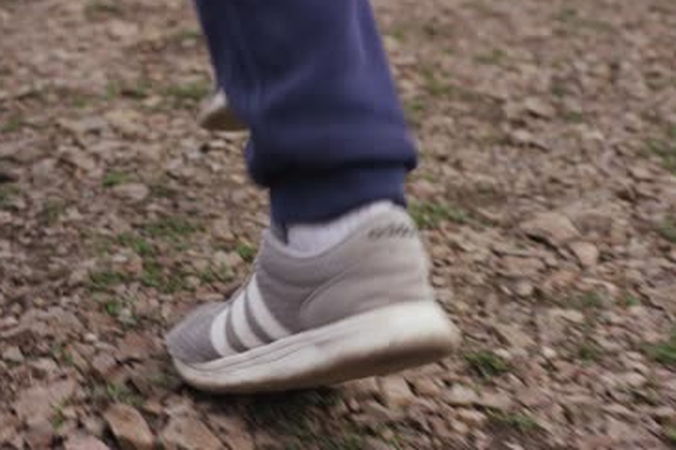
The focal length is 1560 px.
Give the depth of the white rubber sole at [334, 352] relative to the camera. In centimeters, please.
Around 150.4 cm
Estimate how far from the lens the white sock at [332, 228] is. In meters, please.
Around 1.523 m
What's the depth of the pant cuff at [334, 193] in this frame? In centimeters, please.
Around 149.6 cm
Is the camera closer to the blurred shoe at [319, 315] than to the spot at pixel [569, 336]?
Yes
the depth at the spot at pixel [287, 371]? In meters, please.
Around 1.551 m
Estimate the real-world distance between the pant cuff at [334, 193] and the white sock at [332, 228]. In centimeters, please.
Around 4.4 cm
